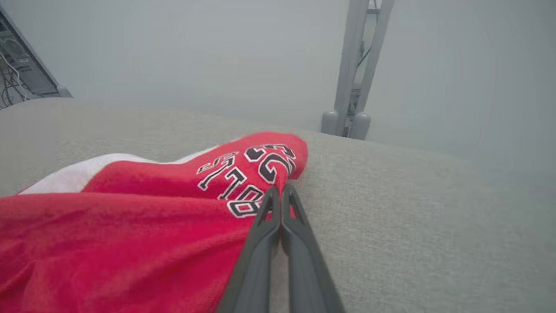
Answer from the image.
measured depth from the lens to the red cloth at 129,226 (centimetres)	14
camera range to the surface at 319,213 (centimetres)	18
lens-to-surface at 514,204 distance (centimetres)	17
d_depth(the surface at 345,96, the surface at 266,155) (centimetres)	33
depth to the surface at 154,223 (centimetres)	14
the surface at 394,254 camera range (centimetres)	15
